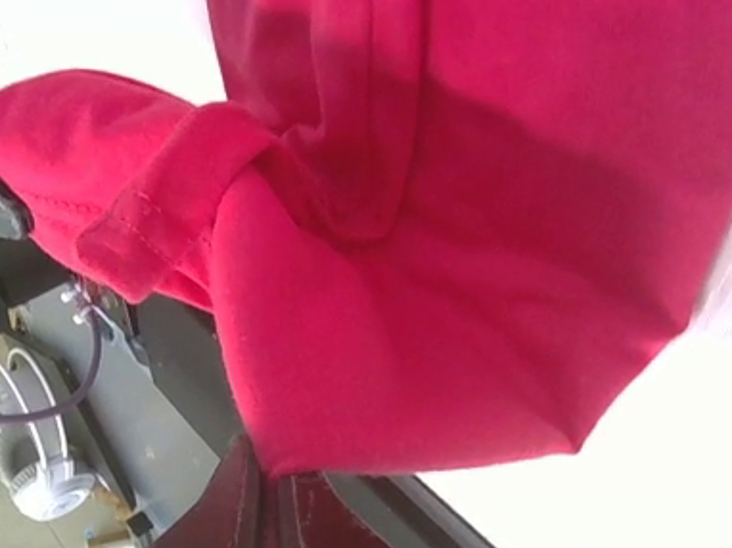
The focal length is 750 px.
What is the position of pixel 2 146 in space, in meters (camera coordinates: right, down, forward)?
(-0.098, -0.035, 0.195)

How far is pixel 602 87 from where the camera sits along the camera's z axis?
166 mm

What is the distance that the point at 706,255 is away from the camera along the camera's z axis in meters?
0.17

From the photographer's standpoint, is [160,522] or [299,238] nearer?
[299,238]

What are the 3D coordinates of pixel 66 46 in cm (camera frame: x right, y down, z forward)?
(-16.1, -12.3, 39.6)

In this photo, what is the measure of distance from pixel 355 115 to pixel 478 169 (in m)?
0.04

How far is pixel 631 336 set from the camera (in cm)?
19.1

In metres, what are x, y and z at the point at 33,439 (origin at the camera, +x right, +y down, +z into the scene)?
(-0.383, 0.190, 0.810)

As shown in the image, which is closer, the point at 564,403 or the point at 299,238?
the point at 299,238

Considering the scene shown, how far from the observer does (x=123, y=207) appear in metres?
0.16

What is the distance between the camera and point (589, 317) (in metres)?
0.20

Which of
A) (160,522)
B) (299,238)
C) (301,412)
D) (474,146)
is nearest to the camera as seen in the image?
(301,412)

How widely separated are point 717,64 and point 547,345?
80 mm

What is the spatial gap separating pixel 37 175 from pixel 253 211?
0.07 metres

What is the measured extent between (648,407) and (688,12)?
0.10m

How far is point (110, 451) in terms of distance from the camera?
31.82 inches

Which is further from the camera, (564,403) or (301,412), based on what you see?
(564,403)

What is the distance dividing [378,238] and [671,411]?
0.297ft

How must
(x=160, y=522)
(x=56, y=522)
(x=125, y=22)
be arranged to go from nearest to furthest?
(x=125, y=22), (x=160, y=522), (x=56, y=522)

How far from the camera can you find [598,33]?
0.16 metres

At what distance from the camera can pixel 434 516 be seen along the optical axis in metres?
0.32

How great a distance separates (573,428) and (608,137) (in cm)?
7.7

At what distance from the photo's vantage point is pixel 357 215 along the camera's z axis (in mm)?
218
